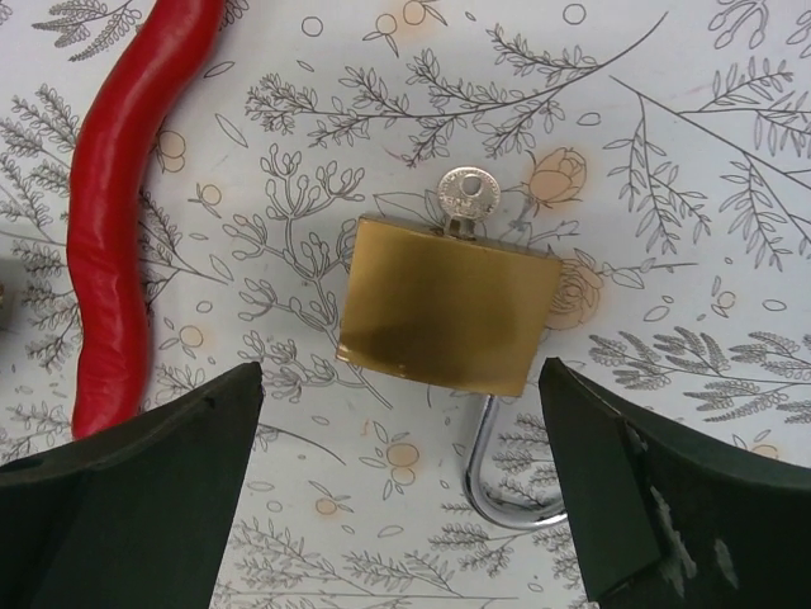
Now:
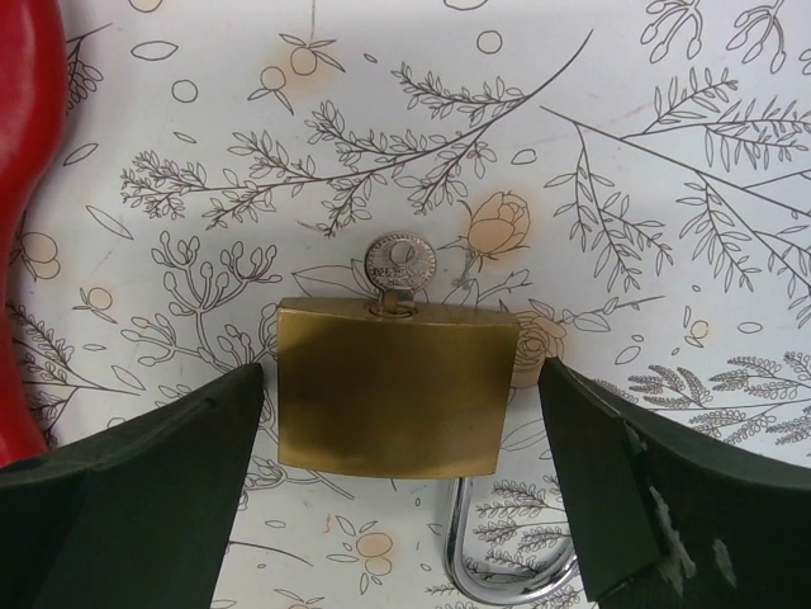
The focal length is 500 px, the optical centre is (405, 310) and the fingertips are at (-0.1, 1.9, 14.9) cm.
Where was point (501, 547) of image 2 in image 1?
[514, 477]
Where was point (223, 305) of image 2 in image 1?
[311, 215]
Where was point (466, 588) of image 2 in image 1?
[481, 507]
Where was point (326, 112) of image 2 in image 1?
[425, 58]
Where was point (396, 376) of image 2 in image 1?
[451, 291]
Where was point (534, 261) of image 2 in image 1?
[584, 214]
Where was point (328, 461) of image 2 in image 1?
[378, 362]
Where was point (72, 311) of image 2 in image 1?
[187, 202]
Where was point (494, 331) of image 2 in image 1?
[541, 265]
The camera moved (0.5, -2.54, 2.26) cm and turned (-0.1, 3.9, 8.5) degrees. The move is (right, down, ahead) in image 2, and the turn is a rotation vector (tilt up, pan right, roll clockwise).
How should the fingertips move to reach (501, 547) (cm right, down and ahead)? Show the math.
Same point in image 1: (514, 477)
Lens distortion: small
With the camera's turn undone = (514, 477) rotated by (0.1, -3.9, -8.5) degrees = (502, 459)
Parallax in y = 459 - 547 = -88 px
Pixels from centre = 459 - 310 = 149 px
Depth = (focal length * move down - pixels from centre * move ahead) / parallax = (500 * (-2.54) - 149 * 2.26) / (-88) = (-1270 - 336.74) / (-88) = -1606.74 / (-88) = 18.3 cm
Right of the camera = (x - centre x) * depth / focal length = (501 - 405) * 18.3 / 500 = 3.5 cm
Down from the camera = (y - centre y) * depth / focal length = (547 - 310) * 18.3 / 500 = 8.7 cm
Offset = (right, down, depth) - fingertips = (3.5, 8.7, 18.3) - (-0.1, 1.9, 14.9) = (3.6, 6.8, 3.4) cm
Between the fingers? no
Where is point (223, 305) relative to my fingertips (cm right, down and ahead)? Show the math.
Same point in image 1: (311, 215)
Lens distortion: small
With the camera's turn undone = (311, 215) rotated by (0.1, -3.9, -8.5) degrees = (262, 230)
Parallax in y = 230 - 305 = -75 px
Pixels from centre = 230 - 310 = -80 px
Depth = (focal length * move down - pixels from centre * move ahead) / parallax = (500 * (-2.54) - (-80) * 2.26) / (-75) = (-1270 - (-180.8)) / (-75) = -1089.2 / (-75) = 14.5 cm
Right of the camera = (x - centre x) * depth / focal length = (223 - 405) * 14.5 / 500 = -5.3 cm
Down from the camera = (y - centre y) * depth / focal length = (305 - 310) * 14.5 / 500 = -0.1 cm
Offset = (right, down, depth) - fingertips = (-5.3, -0.1, 14.5) - (-0.1, 1.9, 14.9) = (-5.2, -2.0, -0.4) cm
Between the fingers? no
